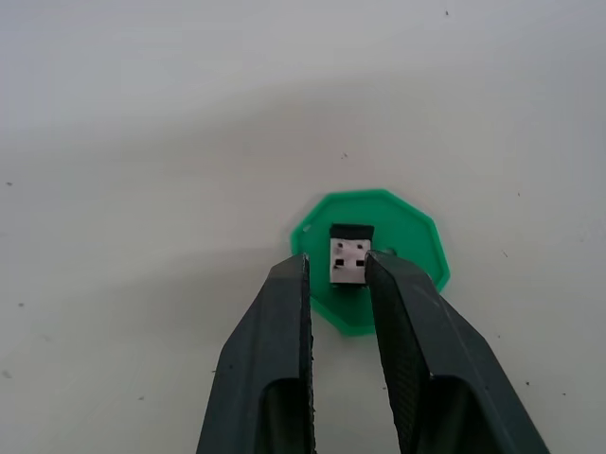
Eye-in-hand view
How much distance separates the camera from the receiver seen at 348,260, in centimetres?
Roughly 11.2 centimetres.
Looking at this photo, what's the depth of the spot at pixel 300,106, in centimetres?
Roughly 14.7 centimetres.
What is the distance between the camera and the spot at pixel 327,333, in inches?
Roughly 4.0 inches.
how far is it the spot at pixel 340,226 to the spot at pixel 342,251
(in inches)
Roughly 0.3 inches.
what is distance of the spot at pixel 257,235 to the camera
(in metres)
Roughly 0.119 metres.
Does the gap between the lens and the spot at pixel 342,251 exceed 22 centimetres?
No.
